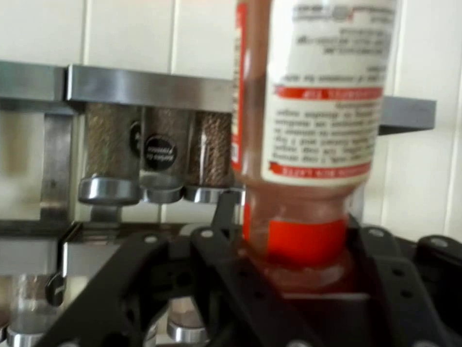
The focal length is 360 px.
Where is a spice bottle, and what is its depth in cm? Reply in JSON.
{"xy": [165, 125], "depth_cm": 28.5}
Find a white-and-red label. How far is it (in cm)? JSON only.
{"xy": [329, 37], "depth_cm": 9.2}
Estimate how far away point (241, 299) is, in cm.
8.6
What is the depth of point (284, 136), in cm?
10.2
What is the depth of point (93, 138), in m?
0.27
